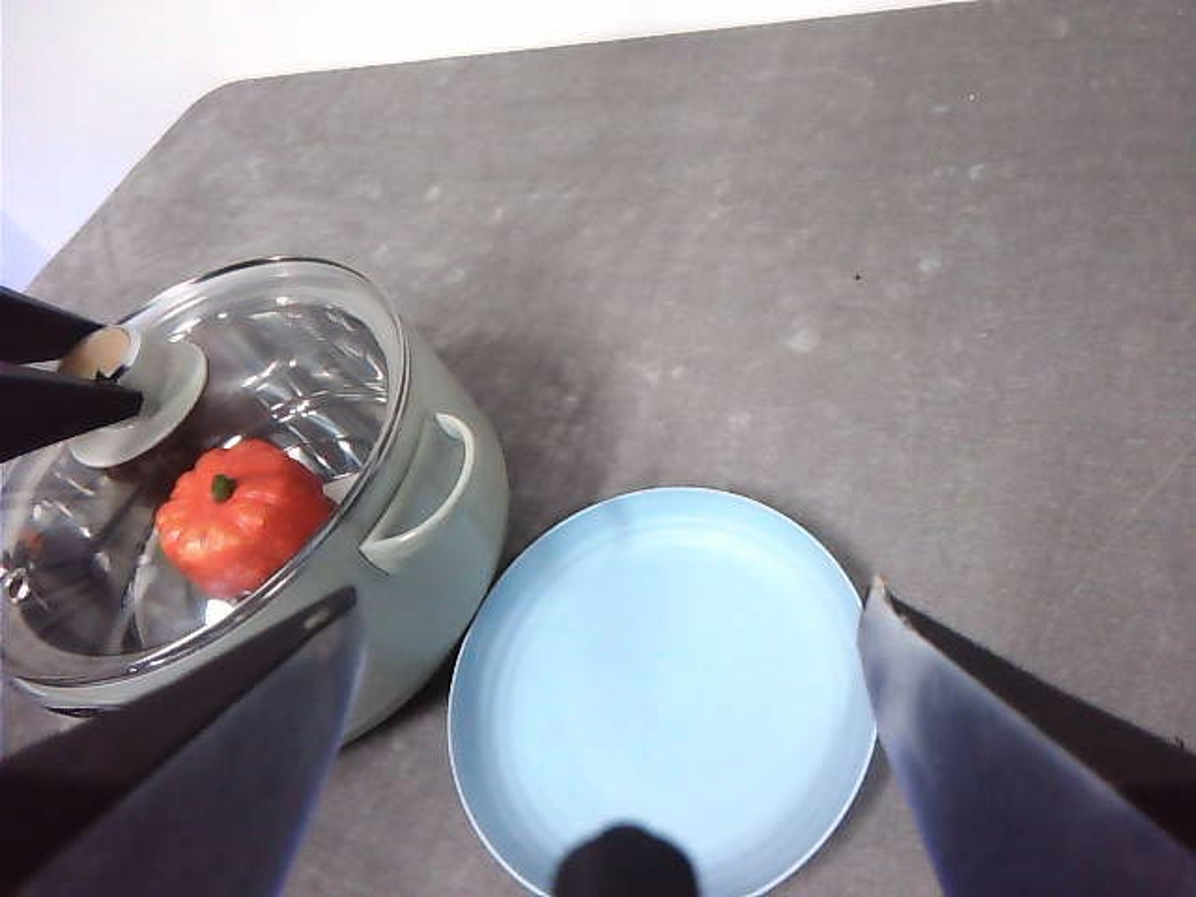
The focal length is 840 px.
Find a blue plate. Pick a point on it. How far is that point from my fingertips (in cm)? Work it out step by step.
Where the fingertips would meet: at (612, 608), depth ≈ 13.4 cm
Blue plate: at (658, 677), depth ≈ 40.5 cm
Ahead = object depth - fingertip depth = 40.5 - 13.4 = 27.1 cm
Right of the fingertips ≈ 2.2 cm
Down from the fingertips ≈ 8.6 cm
Total distance = sqrt(ahead^2 + right^2 + down^2) = sqrt(27.1^2 + 2.2^2 + 8.6^2) = 28.5 cm
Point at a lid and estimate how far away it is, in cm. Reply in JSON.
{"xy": [301, 341], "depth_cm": 48.1}
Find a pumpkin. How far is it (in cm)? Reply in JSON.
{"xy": [243, 512], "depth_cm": 40.8}
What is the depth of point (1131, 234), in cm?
47.3
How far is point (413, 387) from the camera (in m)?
0.388
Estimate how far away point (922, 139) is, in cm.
57.0
